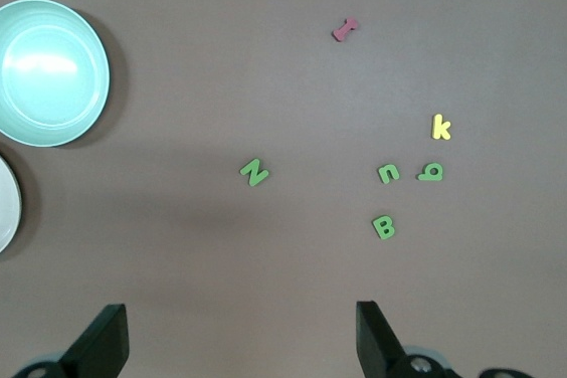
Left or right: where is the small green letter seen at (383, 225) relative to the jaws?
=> right
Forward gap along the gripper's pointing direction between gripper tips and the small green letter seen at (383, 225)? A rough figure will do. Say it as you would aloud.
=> thirty-eight centimetres
